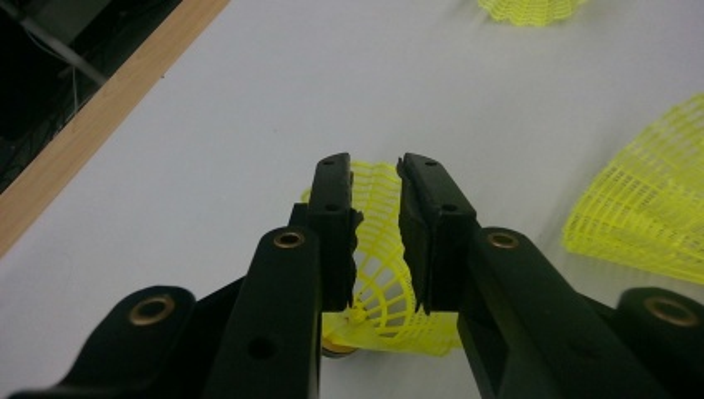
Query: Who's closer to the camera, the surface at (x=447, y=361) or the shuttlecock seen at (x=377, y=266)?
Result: The surface at (x=447, y=361)
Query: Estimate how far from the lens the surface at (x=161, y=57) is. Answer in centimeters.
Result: About 31.7 centimeters
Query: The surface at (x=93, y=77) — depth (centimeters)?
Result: About 125.4 centimeters
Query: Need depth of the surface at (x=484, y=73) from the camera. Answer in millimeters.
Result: About 193 millimeters
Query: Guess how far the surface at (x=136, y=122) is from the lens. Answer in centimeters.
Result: About 26.5 centimeters
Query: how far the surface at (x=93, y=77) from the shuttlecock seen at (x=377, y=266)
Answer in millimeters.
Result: About 1497 millimeters
